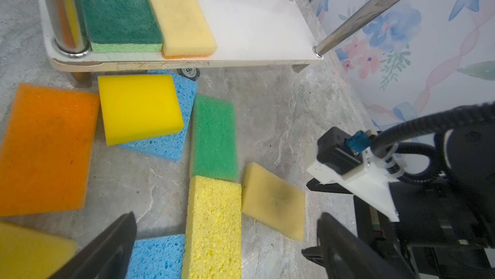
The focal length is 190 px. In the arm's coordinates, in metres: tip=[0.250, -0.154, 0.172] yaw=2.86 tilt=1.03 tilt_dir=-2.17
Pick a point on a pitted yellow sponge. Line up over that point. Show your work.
Pitted yellow sponge: pixel (212, 257)
Spot straight below the gripper: (157, 224)
Gap right in the picture ≈ 0.060 m
Gap up in the picture ≈ -0.032 m
Picture right, in the arm's axes = (cos(yaw), sin(yaw)) = (cos(2.86), sin(2.86)) = (-0.961, 0.278)
Picture up, in the arm's axes = (-sin(yaw), cos(yaw)) = (-0.278, -0.961)
Move = gap right × picture right + gap up × picture up = 0.060 × (-0.961, 0.278) + (-0.032) × (-0.278, -0.961) = (-0.049, 0.047) m
New position = tip + move = (0.250, -0.154) + (-0.049, 0.047) = (0.201, -0.107) m
Distance to move = √((-0.049)² + 0.047²) = 0.068 m
Lined up before moving (within 0.02 m)? 0.068 ≥ 0.02, so no
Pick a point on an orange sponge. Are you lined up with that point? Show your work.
Orange sponge: pixel (37, 181)
Spot straight below the gripper: (157, 224)
Gap right in the picture ≈ -0.115 m
Gap up in the picture ≈ 0.032 m
Picture right, in the arm's axes = (cos(yaw), sin(yaw)) = (cos(2.86), sin(2.86)) = (-0.961, 0.278)
Picture up, in the arm's axes = (-sin(yaw), cos(yaw)) = (-0.278, -0.961)
Move = gap right × picture right + gap up × picture up = -0.115 × (-0.961, 0.278) + 0.032 × (-0.278, -0.961) = (0.102, -0.063) m
New position = tip + move = (0.250, -0.154) + (0.102, -0.063) = (0.352, -0.217) m
Distance to move = √(0.102² + (-0.063)²) = 0.120 m
Lined up (within 0.02 m)? 0.120 ≥ 0.02, so no
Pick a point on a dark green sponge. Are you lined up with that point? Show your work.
Dark green sponge: pixel (212, 158)
Spot straight below the gripper: (157, 224)
Gap right in the picture ≈ 0.058 m
Gap up in the picture ≈ 0.074 m
Picture right, in the arm's axes = (cos(yaw), sin(yaw)) = (cos(2.86), sin(2.86)) = (-0.961, 0.278)
Picture up, in the arm's axes = (-sin(yaw), cos(yaw)) = (-0.278, -0.961)
Move = gap right × picture right + gap up × picture up = 0.058 × (-0.961, 0.278) + 0.074 × (-0.278, -0.961) = (-0.076, -0.055) m
New position = tip + move = (0.250, -0.154) + (-0.076, -0.055) = (0.174, -0.209) m
Distance to move = √((-0.076)² + (-0.055)²) = 0.094 m
Lined up (within 0.02 m)? 0.094 ≥ 0.02, so no
